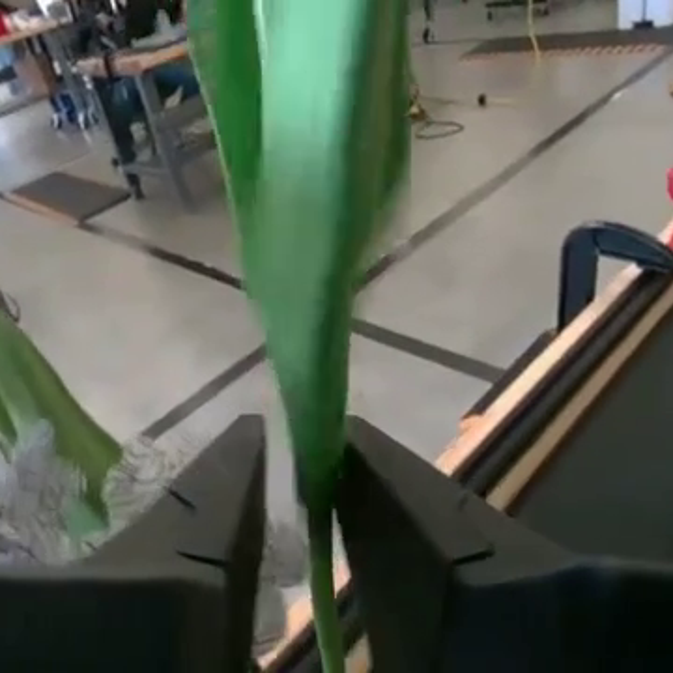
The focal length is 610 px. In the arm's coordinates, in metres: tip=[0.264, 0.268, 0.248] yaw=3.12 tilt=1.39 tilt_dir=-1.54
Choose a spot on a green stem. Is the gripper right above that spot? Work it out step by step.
Green stem: at (301, 281)
Where the gripper would land: (306, 447)
Gap right in the picture ≈ 0.007 m
Gap up in the picture ≈ -0.008 m, after correcting for the viewing angle (in raw pixels, the point is above the landing spot)
Picture right, in the arm's axes = (cos(yaw), sin(yaw)) = (cos(3.12), sin(3.12)) = (-1.000, 0.022)
Picture up, in the arm's axes = (-sin(yaw), cos(yaw)) = (-0.022, -1.000)
Move = gap right × picture right + gap up × picture up = 0.007 × (-1.000, 0.022) + (-0.008) × (-0.022, -1.000) = (-0.007, 0.008) m
New position = tip + move = (0.264, 0.268) + (-0.007, 0.008) = (0.257, 0.276) m
Length of the move = √((-0.007)² + 0.008²) = 0.011 m
Lined up (within 0.02 m)? 0.011 < 0.02, so yes
